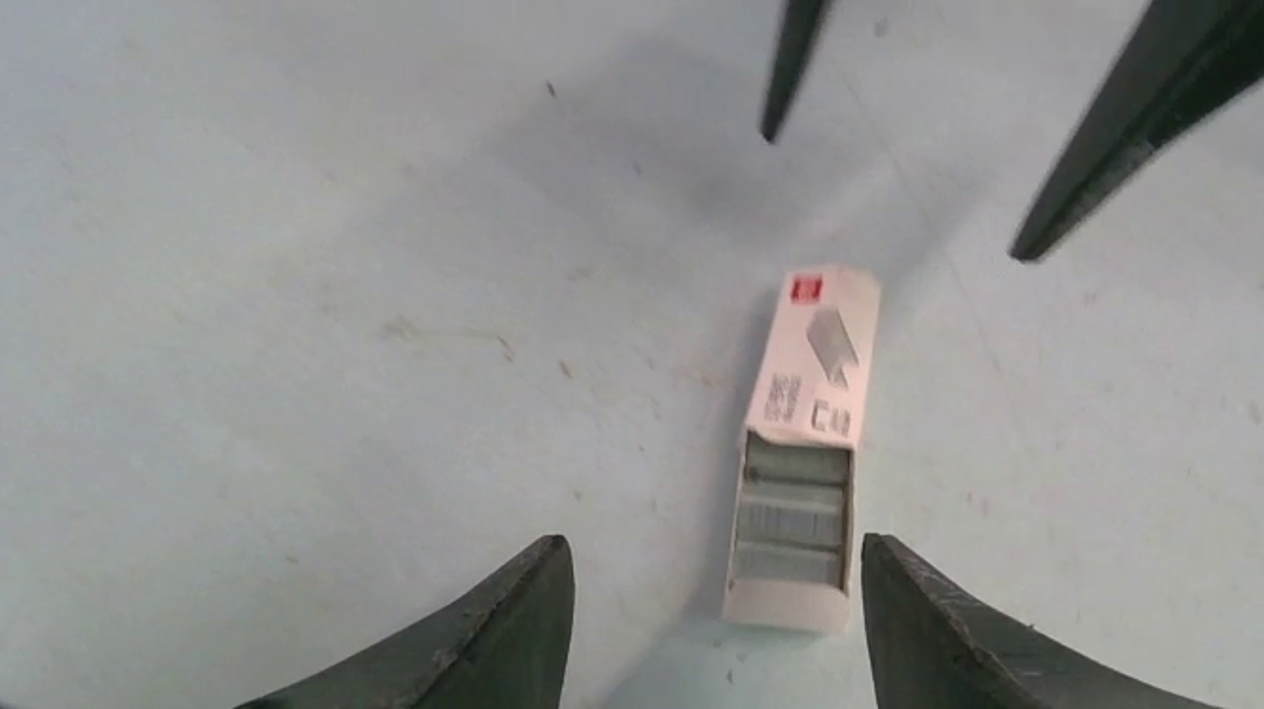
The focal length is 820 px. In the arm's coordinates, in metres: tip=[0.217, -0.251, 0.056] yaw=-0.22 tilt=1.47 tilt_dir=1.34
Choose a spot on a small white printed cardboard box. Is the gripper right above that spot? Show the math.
Small white printed cardboard box: at (790, 562)
Spot straight below the gripper: (707, 653)
Error right in the picture ≈ 0.020 m
Error up in the picture ≈ 0.018 m
Picture right, in the arm's axes = (cos(yaw), sin(yaw)) = (cos(-0.22), sin(-0.22)) = (0.976, -0.218)
Picture up, in the arm's axes = (-sin(yaw), cos(yaw)) = (0.218, 0.976)
Move = error right × picture right + error up × picture up = 0.020 × (0.976, -0.218) + 0.018 × (0.218, 0.976) = (0.023, 0.013) m
Goal = tip + move = (0.217, -0.251) + (0.023, 0.013) = (0.240, -0.238) m
Distance to move = √(0.023² + 0.013²) = 0.026 m
Lined up (within 0.02 m)? 0.026 ≥ 0.02, so no
